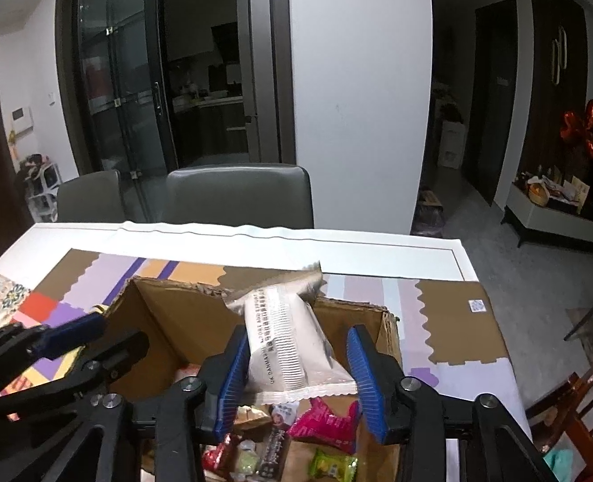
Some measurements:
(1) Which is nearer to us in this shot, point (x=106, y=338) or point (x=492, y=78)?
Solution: point (x=106, y=338)
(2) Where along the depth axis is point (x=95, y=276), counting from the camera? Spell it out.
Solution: forty-six centimetres
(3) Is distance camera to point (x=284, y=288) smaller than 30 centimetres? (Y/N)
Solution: Y
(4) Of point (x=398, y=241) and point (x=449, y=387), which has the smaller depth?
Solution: point (x=449, y=387)
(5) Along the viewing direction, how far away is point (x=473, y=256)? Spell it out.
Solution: one hundred fifty-seven centimetres
